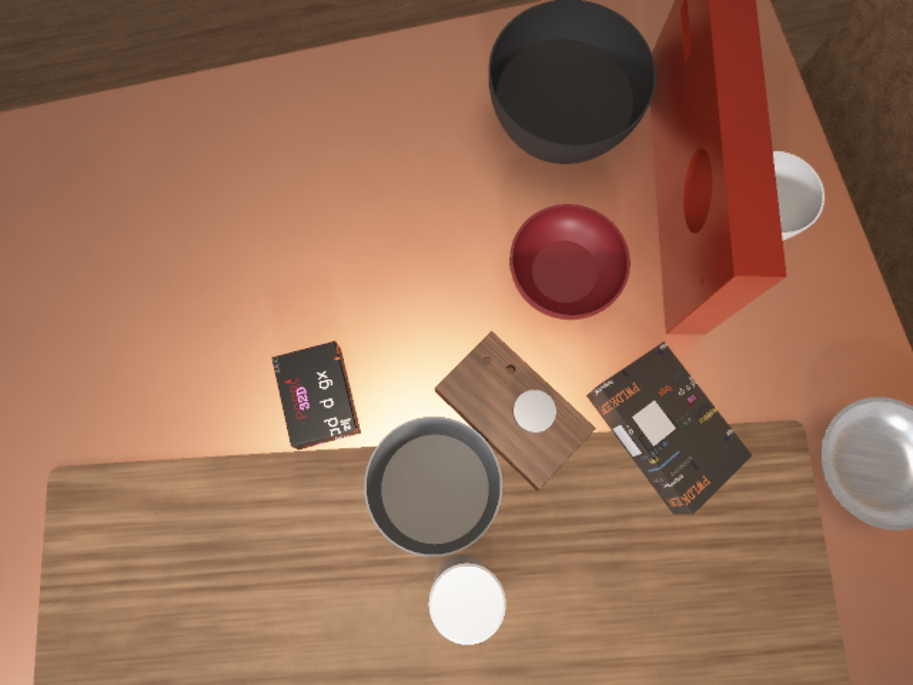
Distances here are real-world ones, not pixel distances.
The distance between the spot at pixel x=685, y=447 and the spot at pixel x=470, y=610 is 7.1 inches.
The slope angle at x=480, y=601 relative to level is 0 degrees.
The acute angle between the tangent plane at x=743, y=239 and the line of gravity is 90 degrees.
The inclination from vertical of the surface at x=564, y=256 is 90 degrees.
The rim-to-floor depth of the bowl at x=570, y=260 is 0.9 inches.
